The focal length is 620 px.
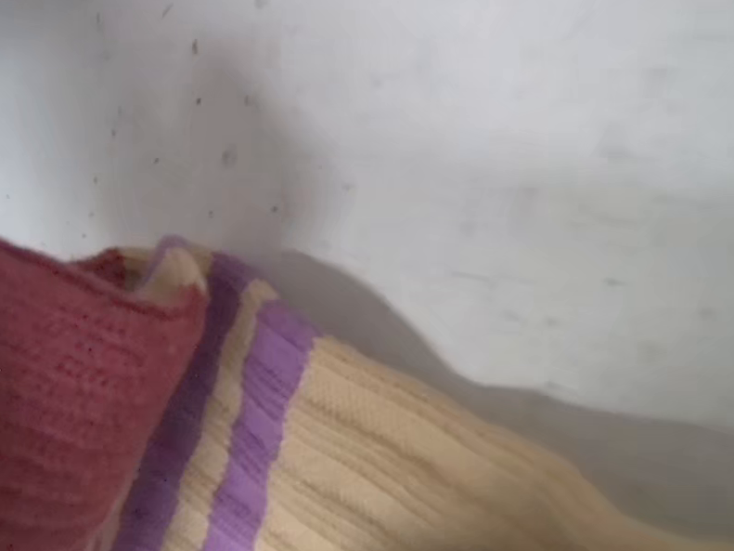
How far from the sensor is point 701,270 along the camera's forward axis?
0.08m

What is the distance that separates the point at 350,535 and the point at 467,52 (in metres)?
0.07

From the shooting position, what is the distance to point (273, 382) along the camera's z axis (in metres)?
0.11

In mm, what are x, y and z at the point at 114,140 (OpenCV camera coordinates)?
(-58, -28, 142)

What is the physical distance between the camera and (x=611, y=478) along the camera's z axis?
0.08m

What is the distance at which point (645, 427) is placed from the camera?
81 millimetres

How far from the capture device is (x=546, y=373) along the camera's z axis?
0.287 ft

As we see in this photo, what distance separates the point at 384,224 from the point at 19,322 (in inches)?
2.13

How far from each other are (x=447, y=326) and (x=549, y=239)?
2.0 cm

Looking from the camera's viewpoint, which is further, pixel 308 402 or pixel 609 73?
pixel 308 402

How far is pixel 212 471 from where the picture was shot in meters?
0.11

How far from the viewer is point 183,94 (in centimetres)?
12.8

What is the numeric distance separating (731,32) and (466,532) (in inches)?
2.65

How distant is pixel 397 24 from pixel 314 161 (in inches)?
0.96

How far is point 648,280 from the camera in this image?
80 millimetres

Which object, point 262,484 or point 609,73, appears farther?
point 262,484

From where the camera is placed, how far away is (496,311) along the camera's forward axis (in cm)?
9.1

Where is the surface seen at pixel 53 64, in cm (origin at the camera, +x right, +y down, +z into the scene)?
(-7.9, -4.9, 15.6)

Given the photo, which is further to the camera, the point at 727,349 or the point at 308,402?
the point at 308,402

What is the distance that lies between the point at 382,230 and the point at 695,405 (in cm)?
4.9

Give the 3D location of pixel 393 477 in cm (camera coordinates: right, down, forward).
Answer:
(0.4, 2.9, 9.4)
